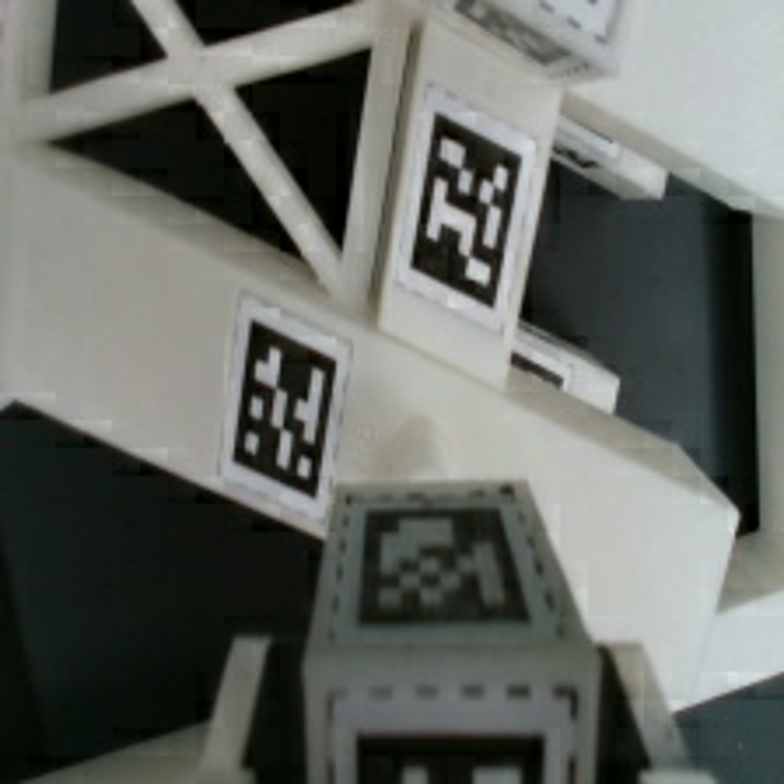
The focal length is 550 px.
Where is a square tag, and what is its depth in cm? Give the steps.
Position in the image: (288, 376)
Endpoints: (231, 404), (342, 418)
Apparent size = sqrt((342 - 231)^2 + (418 - 404)^2) = 112 px
Real size ≈ 2.7 cm
Distance = focal length * real size / apparent size = 550 * 2.7 / 112 = 13.3 cm
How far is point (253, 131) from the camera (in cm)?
13.8
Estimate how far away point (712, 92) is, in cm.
12.7
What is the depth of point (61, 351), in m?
0.13
